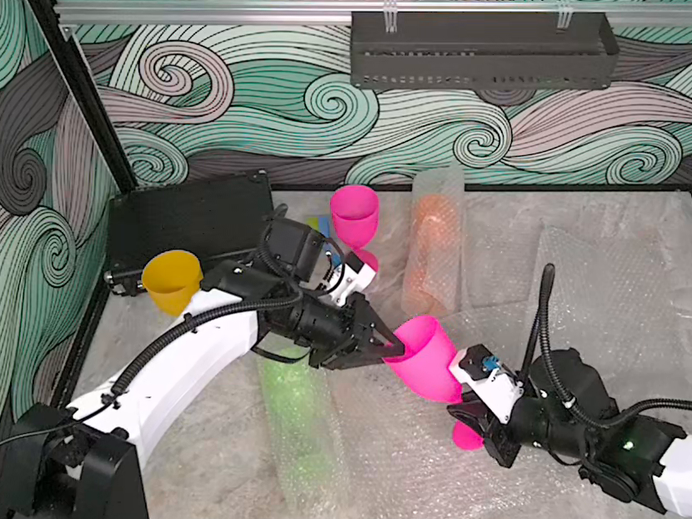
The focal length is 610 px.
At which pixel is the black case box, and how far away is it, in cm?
(228, 217), 120.4 cm
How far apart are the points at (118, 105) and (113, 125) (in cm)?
4.7
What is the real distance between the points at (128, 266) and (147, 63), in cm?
35.7
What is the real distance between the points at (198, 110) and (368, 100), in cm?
31.7
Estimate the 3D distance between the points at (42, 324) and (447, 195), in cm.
70.9
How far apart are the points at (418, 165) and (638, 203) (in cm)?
44.7
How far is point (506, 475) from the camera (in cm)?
87.1
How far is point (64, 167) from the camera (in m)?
1.041
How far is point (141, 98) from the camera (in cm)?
112.6
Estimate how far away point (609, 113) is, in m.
1.144
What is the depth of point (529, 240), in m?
1.140
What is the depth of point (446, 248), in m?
1.062
